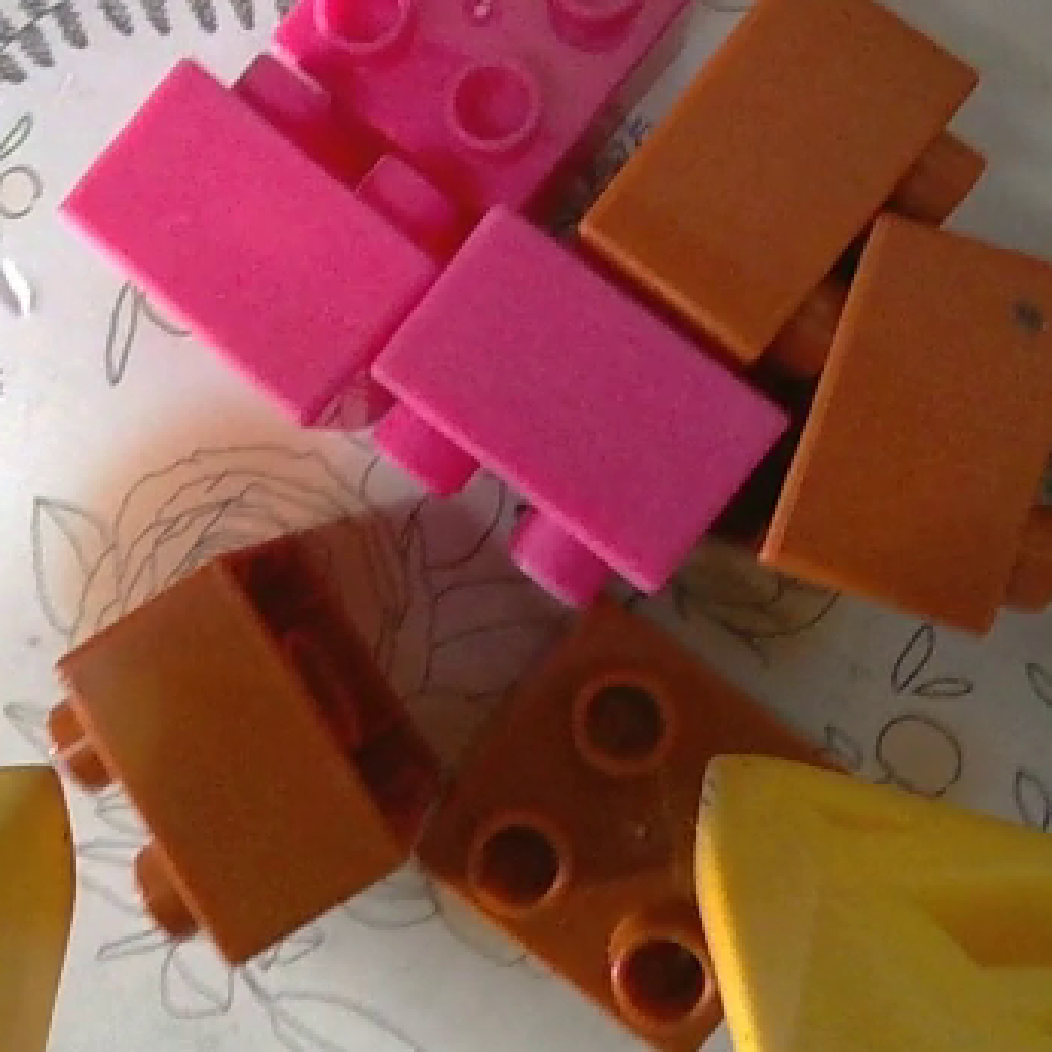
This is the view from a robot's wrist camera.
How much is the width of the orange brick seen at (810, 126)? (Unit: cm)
2 cm
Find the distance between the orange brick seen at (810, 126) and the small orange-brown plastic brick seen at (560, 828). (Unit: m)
0.07 m
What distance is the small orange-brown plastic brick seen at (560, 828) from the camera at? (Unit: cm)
11 cm
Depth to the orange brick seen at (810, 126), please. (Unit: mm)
101 mm
